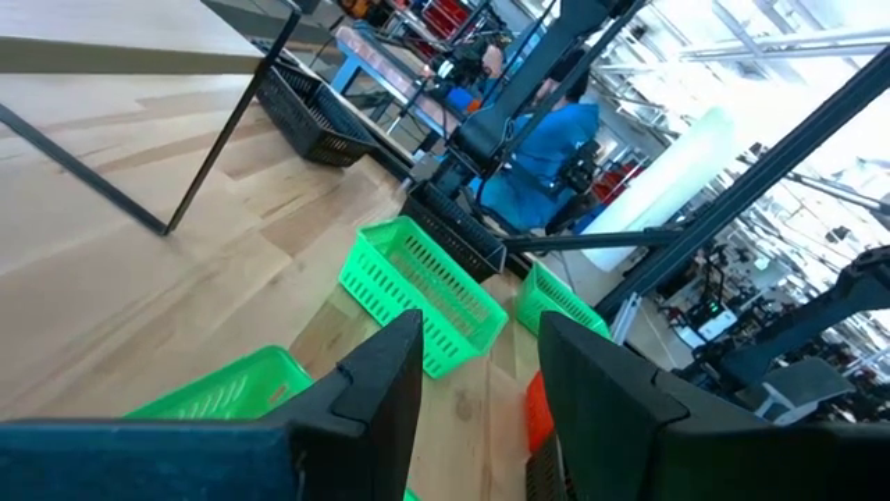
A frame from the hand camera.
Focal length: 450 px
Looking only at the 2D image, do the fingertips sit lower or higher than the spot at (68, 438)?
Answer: higher
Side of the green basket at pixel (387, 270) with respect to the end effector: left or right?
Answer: left
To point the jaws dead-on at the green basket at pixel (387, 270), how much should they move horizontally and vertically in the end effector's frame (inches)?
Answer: left: 2.5 and down: 3.5
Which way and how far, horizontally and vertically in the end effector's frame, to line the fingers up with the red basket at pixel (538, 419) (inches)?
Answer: right: 3.0 and down: 9.6
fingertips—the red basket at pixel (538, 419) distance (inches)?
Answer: 14.4
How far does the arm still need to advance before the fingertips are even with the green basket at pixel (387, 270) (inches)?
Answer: 10.4
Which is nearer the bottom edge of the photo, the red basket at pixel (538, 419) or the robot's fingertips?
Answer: the red basket at pixel (538, 419)
